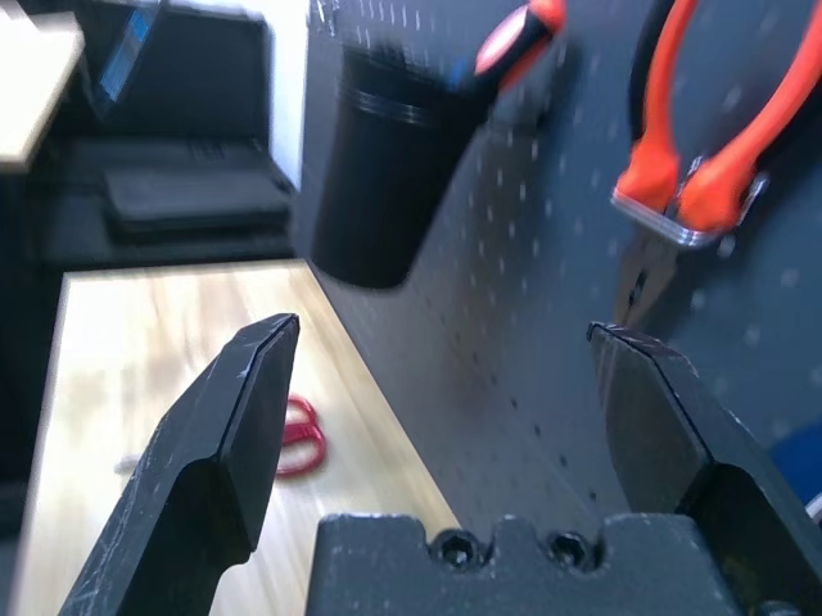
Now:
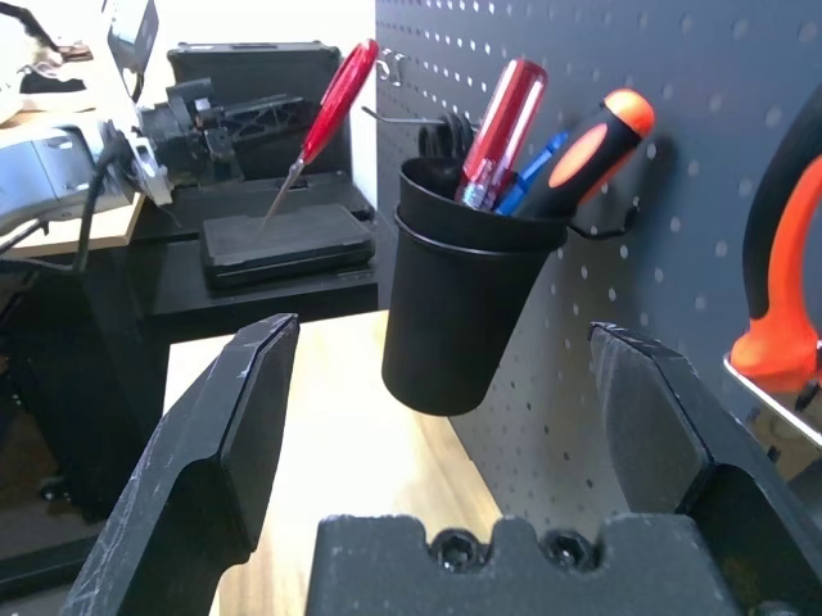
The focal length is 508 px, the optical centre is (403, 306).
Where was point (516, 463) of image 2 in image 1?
[426, 380]
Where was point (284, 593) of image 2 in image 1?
hidden
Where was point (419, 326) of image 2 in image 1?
[353, 197]
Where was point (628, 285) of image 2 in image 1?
[536, 181]
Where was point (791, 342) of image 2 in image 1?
[660, 167]
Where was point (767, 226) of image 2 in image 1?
[647, 62]
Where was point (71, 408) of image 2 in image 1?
out of view
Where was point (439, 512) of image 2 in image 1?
[350, 433]
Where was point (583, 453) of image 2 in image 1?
[489, 348]
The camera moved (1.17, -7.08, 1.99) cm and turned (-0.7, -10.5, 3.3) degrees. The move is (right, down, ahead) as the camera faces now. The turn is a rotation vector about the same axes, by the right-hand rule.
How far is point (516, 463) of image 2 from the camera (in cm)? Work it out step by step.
Same point in image 1: (426, 380)
Lens distortion: small
Corrected for the turn = (426, 380) rotated by (0.7, 10.5, -3.3) degrees = (525, 371)
Shift in y = 371 − 463 = -92 px
Pixels from centre = 371 − 306 = 65 px
Depth = (focal length × move down − pixels from centre × move ahead) / shift = (508 × (-7.08) − 65 × 1.99) / (-92) = (-3596.64 − 129.35) / (-92) = -3725.99 / (-92) = 40.5 cm
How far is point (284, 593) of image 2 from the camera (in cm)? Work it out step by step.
Same point in image 1: hidden, so can't triangulate
Depth by eye ≈ 37.7 cm
